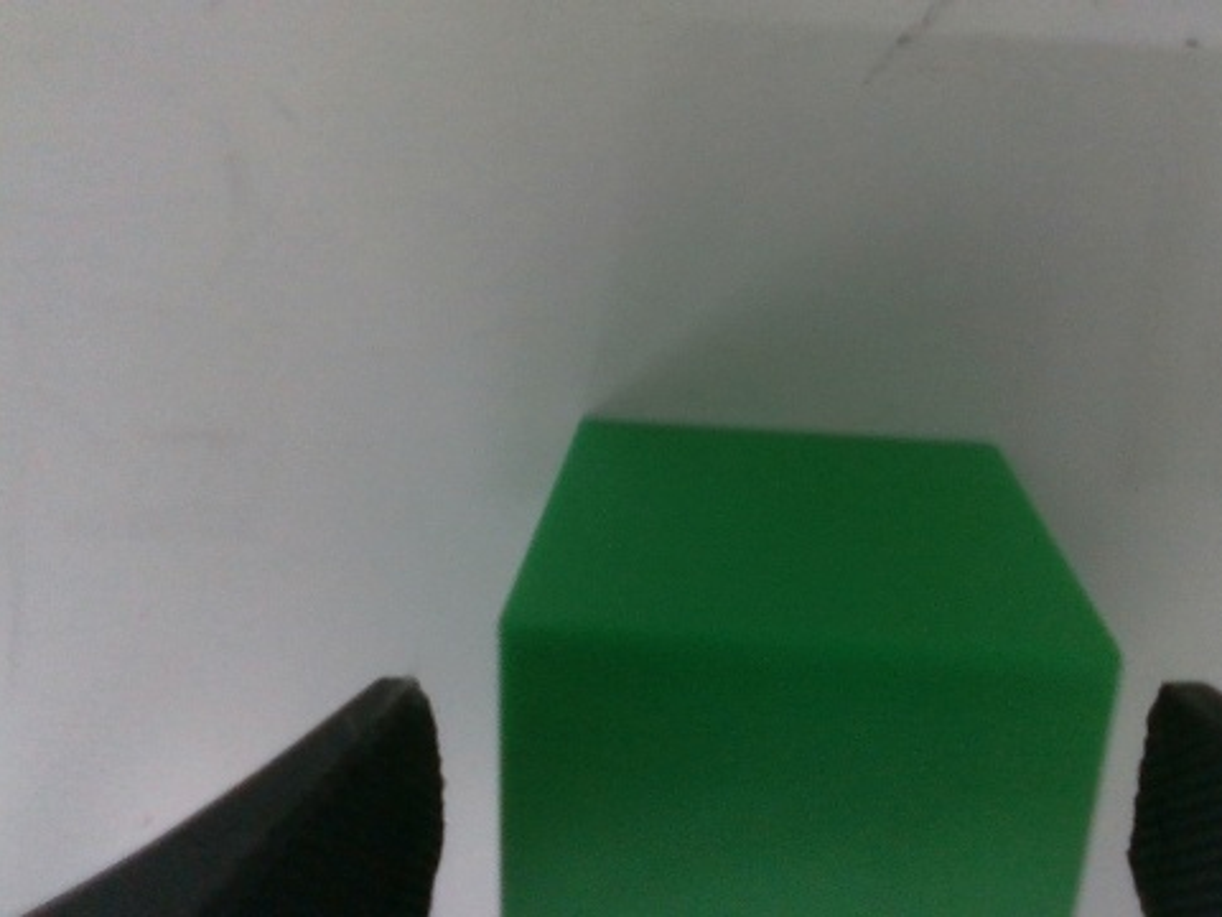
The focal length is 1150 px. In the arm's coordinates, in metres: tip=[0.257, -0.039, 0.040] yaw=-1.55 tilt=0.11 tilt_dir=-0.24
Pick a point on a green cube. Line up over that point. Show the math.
Green cube: pixel (813, 663)
Where the gripper would land: (785, 774)
Offset right in the picture: about 0.000 m
Offset up in the picture: about 0.022 m
Picture right, in the arm's axes = (cos(yaw), sin(yaw)) = (cos(-1.55), sin(-1.55)) = (0.021, -1.000)
Picture up, in the arm's axes = (-sin(yaw), cos(yaw)) = (1.000, 0.021)
Move = offset right * picture right + offset up * picture up = 0.000 * (0.021, -1.000) + 0.022 * (1.000, 0.021) = (0.022, 0.000) m
Goal = tip + move = (0.257, -0.039) + (0.022, 0.000) = (0.279, -0.039) m
Length of the move = sqrt(0.022^2 + 0.000^2) = 0.022 m
Lined up to begin with (within 0.02 m)? 0.022 >= 0.02, so no
